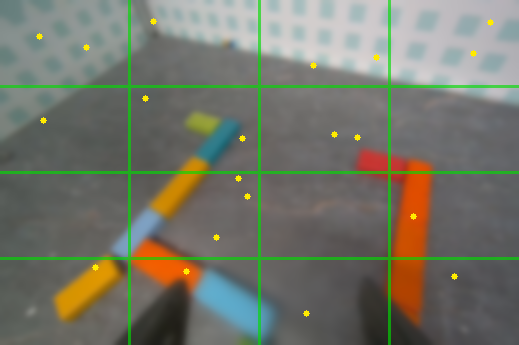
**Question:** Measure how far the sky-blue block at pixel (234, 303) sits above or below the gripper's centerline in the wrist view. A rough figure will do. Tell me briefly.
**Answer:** 5 inches down.

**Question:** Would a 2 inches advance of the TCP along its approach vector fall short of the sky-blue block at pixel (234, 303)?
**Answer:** yes

